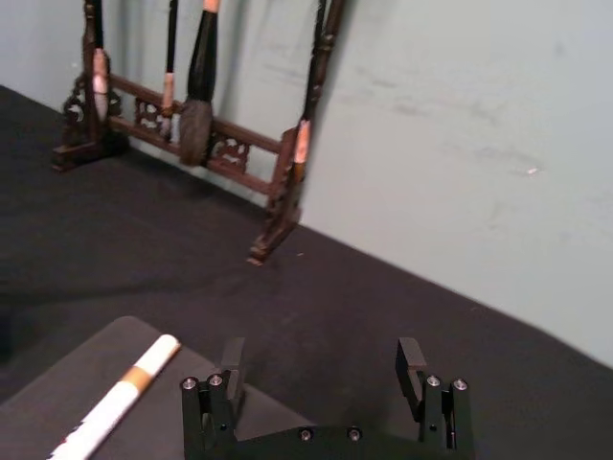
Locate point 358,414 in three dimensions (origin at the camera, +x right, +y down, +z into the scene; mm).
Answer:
(38, 128, 261)

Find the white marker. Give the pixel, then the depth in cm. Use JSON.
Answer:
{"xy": [120, 403], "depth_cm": 21.8}

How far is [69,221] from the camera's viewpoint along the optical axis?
0.353m

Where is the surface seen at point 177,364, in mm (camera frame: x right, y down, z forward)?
(-87, 92, 257)

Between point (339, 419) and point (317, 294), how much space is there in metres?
0.119

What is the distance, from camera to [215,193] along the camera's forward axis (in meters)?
0.454

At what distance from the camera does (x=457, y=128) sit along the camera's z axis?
1.095 ft

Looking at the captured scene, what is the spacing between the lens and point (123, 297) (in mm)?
296

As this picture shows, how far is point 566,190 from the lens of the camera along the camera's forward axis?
319 mm

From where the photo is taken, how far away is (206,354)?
272 millimetres

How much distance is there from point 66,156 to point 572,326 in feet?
1.816

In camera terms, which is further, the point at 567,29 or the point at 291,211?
the point at 291,211

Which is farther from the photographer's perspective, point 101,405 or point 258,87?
point 258,87

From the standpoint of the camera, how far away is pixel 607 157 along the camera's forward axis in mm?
297

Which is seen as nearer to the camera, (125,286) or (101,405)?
(101,405)

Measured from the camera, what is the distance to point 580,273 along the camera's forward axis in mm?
341

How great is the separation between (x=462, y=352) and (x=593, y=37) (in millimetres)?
263

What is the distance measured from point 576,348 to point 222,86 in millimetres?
452
